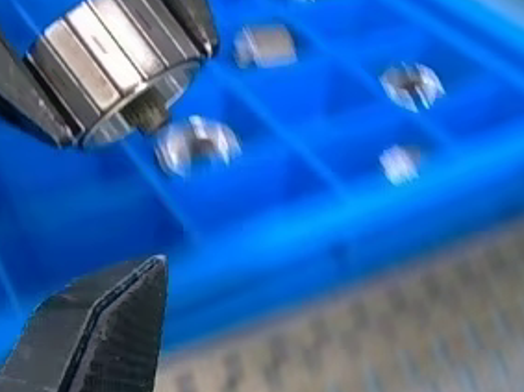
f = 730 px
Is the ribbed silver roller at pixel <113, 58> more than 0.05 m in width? no
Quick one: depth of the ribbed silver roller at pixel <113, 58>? 0.144 m
